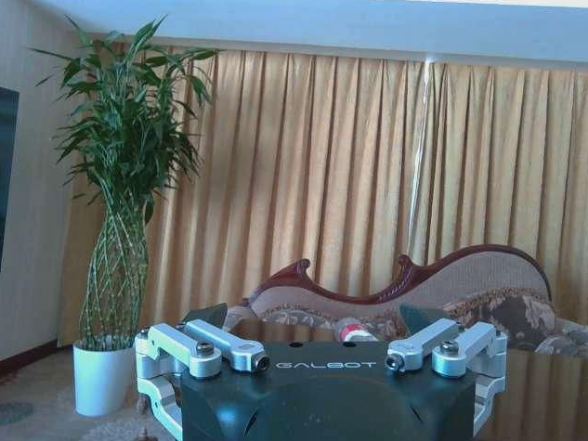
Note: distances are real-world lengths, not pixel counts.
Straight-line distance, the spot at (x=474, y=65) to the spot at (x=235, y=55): 1.75 m.
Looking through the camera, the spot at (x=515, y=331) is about 1.69 m away.
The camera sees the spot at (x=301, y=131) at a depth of 2.68 m.
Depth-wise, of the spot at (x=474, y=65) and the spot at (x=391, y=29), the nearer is the spot at (x=391, y=29).
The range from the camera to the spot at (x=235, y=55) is 2.74 m.
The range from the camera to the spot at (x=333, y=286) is 2.57 m.
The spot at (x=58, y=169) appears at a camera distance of 2.59 m.
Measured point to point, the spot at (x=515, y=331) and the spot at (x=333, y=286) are 1.17 m apart.
